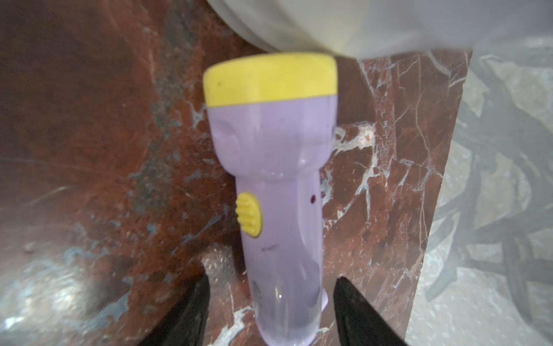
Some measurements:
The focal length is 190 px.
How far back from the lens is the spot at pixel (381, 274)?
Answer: roughly 20.3 centimetres
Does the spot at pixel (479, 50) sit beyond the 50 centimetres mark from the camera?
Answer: nope
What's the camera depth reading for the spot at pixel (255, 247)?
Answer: roughly 7.6 centimetres
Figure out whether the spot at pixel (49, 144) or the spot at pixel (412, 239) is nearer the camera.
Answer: the spot at pixel (49, 144)
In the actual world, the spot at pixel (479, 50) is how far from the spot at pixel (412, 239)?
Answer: roughly 26.7 centimetres
